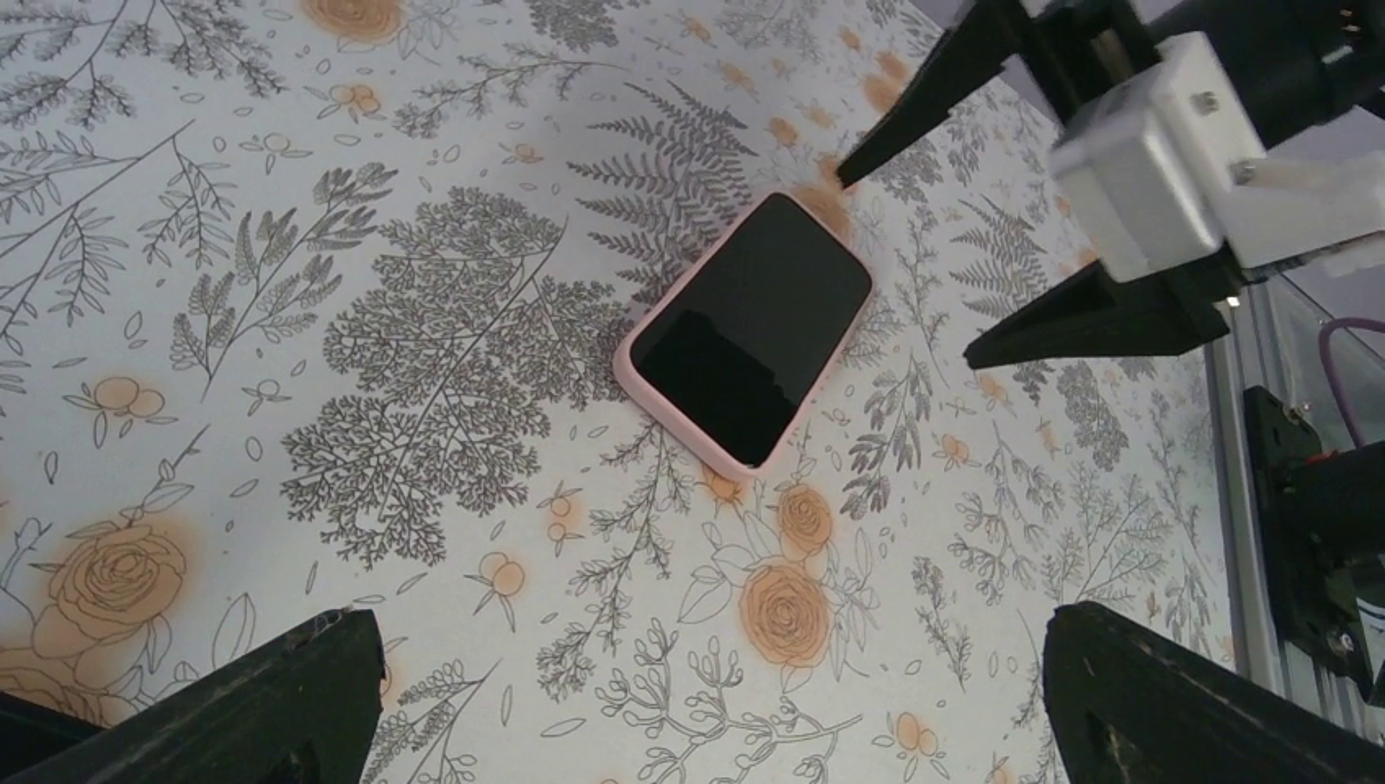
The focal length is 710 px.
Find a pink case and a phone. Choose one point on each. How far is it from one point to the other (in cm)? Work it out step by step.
Pink case: at (724, 464), depth: about 27.2 cm
Phone: at (729, 355), depth: about 29.2 cm
Offset in the image plane: about 4.3 cm
Depth offset = 29.2 - 27.2 = 2.0 cm
Total distance = sqrt(offset in the image plane^2 + depth offset^2) = sqrt(4.3^2 + 2.0^2) = 4.7 cm
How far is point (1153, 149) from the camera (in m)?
0.167
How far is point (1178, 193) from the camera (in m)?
0.170
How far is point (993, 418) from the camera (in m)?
0.374
